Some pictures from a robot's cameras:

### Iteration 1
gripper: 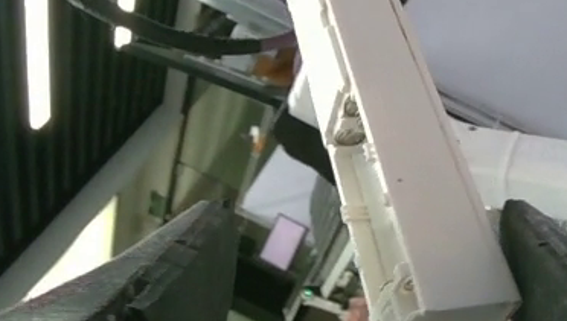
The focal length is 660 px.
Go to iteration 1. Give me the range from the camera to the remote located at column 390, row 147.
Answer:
0.14 m

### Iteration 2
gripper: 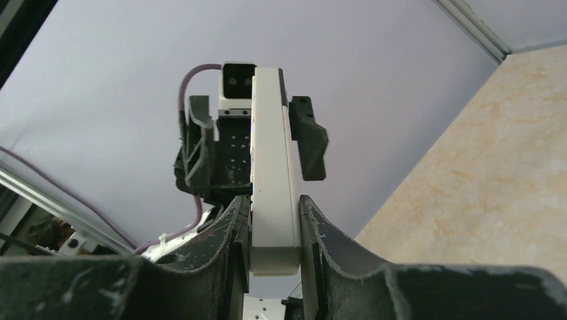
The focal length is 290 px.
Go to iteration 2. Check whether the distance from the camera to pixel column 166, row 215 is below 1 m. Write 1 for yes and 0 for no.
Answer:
1
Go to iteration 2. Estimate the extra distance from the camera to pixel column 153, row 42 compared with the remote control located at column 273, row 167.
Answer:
0.55 m
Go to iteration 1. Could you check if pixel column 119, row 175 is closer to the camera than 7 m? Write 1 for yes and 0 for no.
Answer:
1
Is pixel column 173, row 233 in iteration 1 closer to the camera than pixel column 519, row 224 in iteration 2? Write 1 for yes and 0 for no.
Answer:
1
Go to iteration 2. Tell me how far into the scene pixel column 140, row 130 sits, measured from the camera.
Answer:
0.74 m
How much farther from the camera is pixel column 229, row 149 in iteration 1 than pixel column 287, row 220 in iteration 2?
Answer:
3.97 m
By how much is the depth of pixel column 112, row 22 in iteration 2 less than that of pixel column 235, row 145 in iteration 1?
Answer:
3.42 m
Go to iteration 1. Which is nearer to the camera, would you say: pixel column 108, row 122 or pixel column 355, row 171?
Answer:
Pixel column 355, row 171
